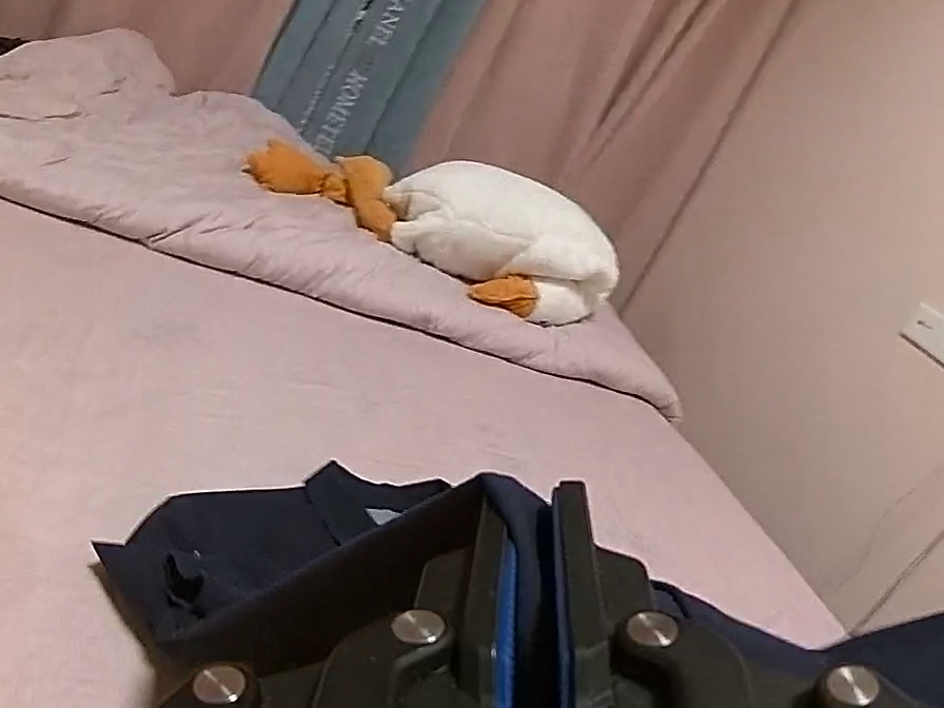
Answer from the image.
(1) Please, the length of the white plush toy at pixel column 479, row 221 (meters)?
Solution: about 0.475 m
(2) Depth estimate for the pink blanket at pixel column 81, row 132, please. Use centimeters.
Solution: about 86.6 cm
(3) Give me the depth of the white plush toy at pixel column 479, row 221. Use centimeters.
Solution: about 118.3 cm
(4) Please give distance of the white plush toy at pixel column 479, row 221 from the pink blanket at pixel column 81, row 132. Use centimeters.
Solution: about 75.9 cm
